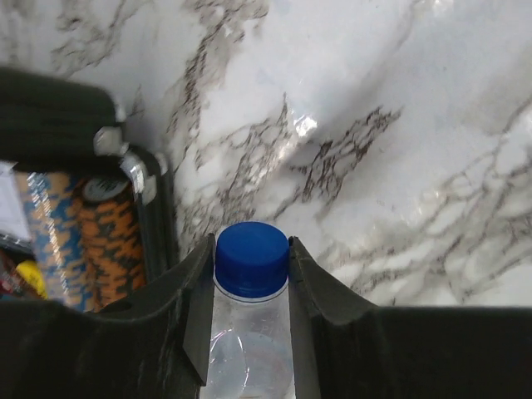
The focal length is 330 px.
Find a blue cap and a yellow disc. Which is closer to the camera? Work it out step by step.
Blue cap: at (252, 248), depth: about 13.0 cm
Yellow disc: at (28, 269), depth: about 26.6 cm
Comparison: 13.0 < 26.6
Closer: blue cap
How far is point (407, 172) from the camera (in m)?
0.166
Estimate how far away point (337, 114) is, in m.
0.166
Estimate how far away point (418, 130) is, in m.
0.157
